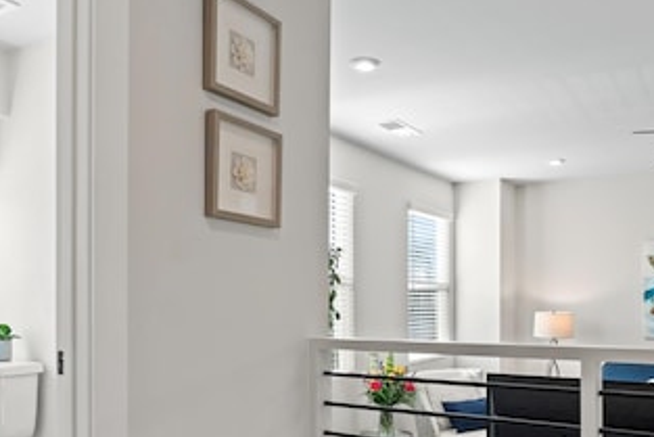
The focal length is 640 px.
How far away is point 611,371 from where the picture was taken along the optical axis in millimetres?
5289

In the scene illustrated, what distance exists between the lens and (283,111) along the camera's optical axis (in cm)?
219

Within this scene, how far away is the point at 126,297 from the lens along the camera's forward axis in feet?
5.33

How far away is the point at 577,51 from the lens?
3167 millimetres

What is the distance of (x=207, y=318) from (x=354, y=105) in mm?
2455

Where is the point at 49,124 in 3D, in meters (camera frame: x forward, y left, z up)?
(3.34, 1.34, 0.44)

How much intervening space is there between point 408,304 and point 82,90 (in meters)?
4.04

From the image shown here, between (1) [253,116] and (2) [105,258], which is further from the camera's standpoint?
(1) [253,116]

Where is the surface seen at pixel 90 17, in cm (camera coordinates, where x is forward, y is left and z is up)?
(164, 55, 46)

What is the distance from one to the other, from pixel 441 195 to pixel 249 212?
14.1ft

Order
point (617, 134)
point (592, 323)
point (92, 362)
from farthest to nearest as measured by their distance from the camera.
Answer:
1. point (592, 323)
2. point (617, 134)
3. point (92, 362)

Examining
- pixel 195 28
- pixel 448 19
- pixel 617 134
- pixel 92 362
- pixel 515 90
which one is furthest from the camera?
pixel 617 134

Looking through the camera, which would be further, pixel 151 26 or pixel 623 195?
pixel 623 195

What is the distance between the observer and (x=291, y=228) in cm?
219

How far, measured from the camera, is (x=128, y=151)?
1.68m

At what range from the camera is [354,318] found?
15.3 feet

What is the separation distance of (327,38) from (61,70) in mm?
1037

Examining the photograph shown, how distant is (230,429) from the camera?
1874 mm

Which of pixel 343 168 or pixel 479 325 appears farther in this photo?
pixel 479 325

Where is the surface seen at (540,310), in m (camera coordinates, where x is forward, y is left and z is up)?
(6.14, -2.12, -0.92)

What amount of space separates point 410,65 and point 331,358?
1.75 m

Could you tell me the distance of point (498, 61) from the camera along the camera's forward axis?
10.9 feet

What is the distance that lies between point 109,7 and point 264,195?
660 millimetres
